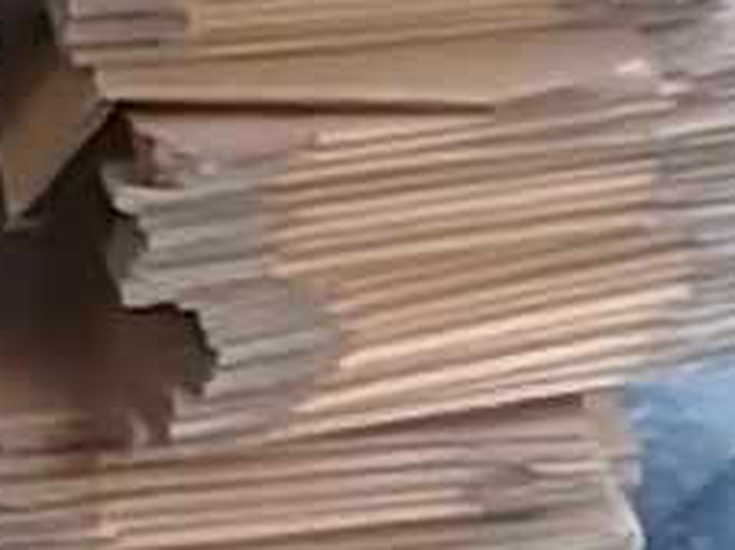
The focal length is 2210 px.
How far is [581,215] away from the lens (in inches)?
38.09

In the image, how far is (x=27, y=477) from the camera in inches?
39.27

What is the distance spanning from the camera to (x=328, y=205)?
91.9cm

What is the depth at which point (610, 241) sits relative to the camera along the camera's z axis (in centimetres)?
98.4

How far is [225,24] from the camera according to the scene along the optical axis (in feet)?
3.040

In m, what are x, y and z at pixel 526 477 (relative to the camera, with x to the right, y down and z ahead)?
(0.073, 0.094, 1.044)

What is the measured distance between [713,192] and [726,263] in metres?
0.047

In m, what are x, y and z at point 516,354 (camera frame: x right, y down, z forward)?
(0.066, 0.035, 0.999)

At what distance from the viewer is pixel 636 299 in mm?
1009

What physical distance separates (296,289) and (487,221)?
0.287ft

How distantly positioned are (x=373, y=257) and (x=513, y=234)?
0.063 metres

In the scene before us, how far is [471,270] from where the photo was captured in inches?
37.96

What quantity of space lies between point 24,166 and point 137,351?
3.85 inches

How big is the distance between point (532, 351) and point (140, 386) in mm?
178

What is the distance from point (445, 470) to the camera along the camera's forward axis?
102.9cm

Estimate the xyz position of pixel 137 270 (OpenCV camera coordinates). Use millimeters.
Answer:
(-96, -2, 917)

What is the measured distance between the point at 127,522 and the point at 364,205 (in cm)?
20.2

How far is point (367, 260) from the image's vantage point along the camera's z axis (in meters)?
0.942
